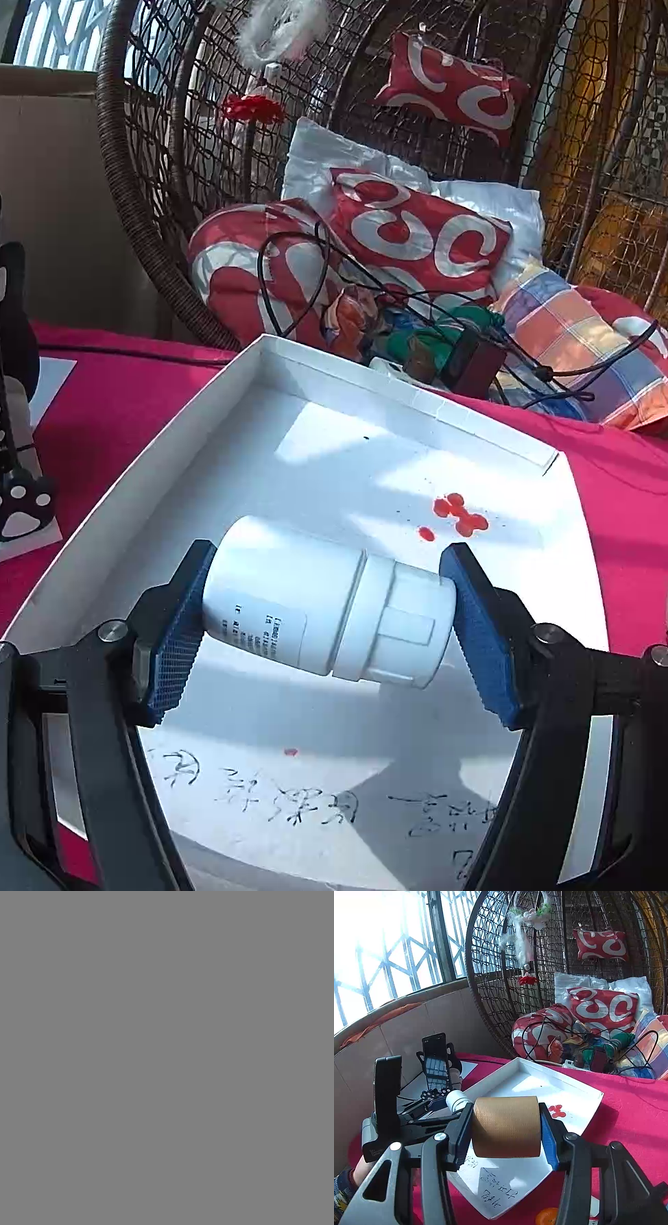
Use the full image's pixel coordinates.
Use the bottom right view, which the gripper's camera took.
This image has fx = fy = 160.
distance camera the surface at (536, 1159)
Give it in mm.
Approximately 223 mm.
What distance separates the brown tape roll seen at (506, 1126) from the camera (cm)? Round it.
10 cm from the camera.
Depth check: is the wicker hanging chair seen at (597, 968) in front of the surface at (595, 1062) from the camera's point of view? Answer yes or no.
No.
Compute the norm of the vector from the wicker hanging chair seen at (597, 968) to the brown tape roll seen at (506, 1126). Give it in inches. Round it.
It's about 40 in.
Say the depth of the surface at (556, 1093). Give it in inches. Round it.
The depth is 14 in.
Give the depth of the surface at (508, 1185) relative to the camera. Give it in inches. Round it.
Somewhere near 8 in.
